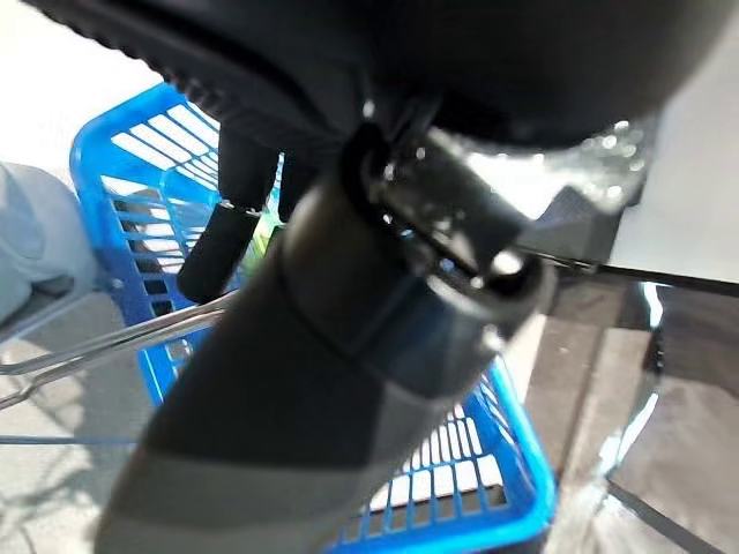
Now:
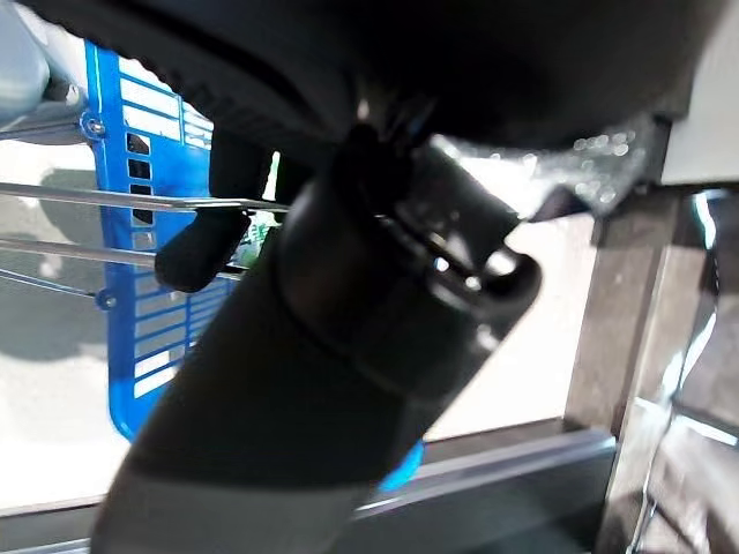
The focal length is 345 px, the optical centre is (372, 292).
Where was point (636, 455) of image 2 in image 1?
[567, 533]
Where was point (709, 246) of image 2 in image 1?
[655, 326]
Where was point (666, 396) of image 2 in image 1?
[601, 474]
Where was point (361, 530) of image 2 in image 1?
out of view
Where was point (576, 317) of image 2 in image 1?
[520, 384]
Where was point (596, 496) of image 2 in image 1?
out of view
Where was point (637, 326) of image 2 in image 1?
[577, 404]
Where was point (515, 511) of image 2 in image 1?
out of view
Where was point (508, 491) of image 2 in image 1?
out of view
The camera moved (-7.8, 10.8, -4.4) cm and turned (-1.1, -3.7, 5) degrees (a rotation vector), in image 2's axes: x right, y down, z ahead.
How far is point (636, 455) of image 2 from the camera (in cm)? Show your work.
In image 1: (567, 533)
Lens distortion: small
With the camera's turn undone = (567, 533) rotated by (1.1, 3.7, -5) degrees = (616, 514)
Disparity in y = 514 - 455 = 59 px
Pixels from centre = 514 - 292 = 222 px
Depth = (focal length · move down - pixels from centre · move ahead) / disparity = (345 · 10.8 - 222 · (-4.4)) / 59 = (3726 - (-976.8)) / 59 = 4702.8 / 59 = 79.7 cm
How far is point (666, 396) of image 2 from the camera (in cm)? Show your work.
In image 1: (601, 474)
Lens distortion: small
With the camera's turn undone = (601, 474) rotated by (1.1, 3.7, -5) degrees = (648, 452)
Disparity in y = 452 - 396 = 56 px
Pixels from centre = 452 - 292 = 160 px
Depth = (focal length · move down - pixels from centre · move ahead) / disparity = (345 · 10.8 - 160 · (-4.4)) / 56 = (3726 - (-704)) / 56 = 4430 / 56 = 79.1 cm
